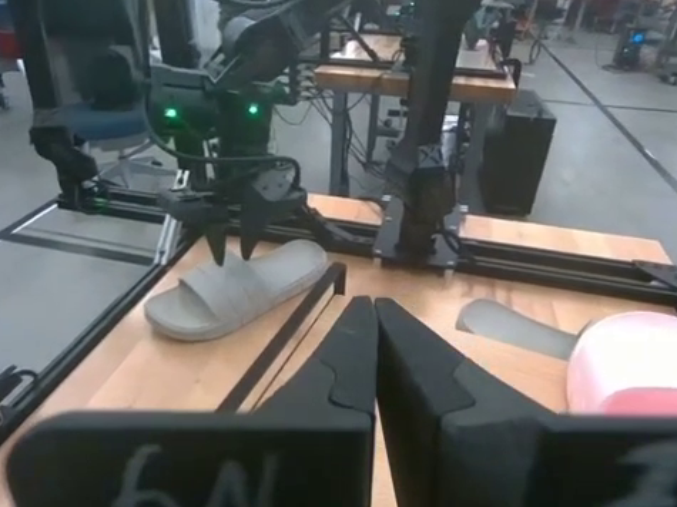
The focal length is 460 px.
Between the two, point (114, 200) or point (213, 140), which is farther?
point (114, 200)

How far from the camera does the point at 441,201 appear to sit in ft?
2.153

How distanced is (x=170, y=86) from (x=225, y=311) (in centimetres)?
25.7

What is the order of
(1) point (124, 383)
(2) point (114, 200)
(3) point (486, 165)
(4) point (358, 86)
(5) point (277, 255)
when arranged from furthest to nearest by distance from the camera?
1. (3) point (486, 165)
2. (4) point (358, 86)
3. (2) point (114, 200)
4. (5) point (277, 255)
5. (1) point (124, 383)

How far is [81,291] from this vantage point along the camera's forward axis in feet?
6.451

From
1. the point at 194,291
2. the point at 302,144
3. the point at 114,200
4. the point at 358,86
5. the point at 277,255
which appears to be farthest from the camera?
the point at 302,144

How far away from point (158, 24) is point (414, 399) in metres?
0.679

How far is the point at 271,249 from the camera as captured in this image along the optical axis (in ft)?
2.393

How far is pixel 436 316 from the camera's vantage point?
61.0cm

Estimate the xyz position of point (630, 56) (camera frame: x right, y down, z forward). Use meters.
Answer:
(3.154, -2.132, 5.029)

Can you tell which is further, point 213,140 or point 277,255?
point 277,255

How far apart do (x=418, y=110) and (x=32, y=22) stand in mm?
551

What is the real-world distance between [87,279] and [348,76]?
142.4 centimetres

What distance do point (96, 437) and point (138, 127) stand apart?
2718 mm

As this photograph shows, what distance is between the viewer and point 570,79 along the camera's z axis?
16.175 ft

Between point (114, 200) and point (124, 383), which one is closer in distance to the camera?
point (124, 383)

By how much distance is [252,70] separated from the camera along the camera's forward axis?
0.466 m

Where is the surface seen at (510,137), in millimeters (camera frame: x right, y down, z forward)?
(849, -573, 2298)

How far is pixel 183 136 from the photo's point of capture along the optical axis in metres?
0.479

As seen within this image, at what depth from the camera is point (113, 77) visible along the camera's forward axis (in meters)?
2.425

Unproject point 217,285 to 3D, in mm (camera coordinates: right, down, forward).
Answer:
(-148, 39, 565)

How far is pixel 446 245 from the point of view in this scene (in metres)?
0.707

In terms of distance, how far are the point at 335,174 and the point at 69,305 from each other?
1261mm
